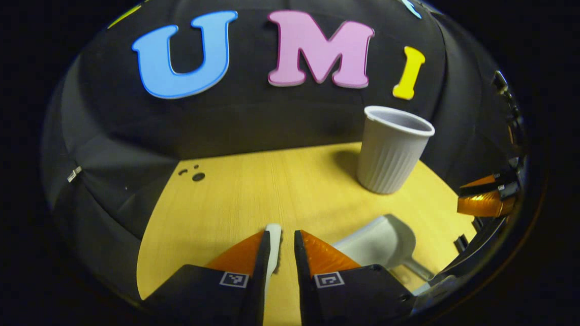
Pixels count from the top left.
- Is the point at 225,187 at less than 20 centimetres from the camera?
- No
- Is the point at 395,79 at less than 30 centimetres from the camera?
- No
- Is the point at 207,163 at less than 89 centimetres from the camera?
- Yes
- Is the point at 311,93 at less than 90 centimetres from the camera?
- Yes
- Is the point at 391,92 at less than 100 centimetres from the camera?
- Yes
- Is the point at 299,267 at less than 6 centimetres from the camera?
- No
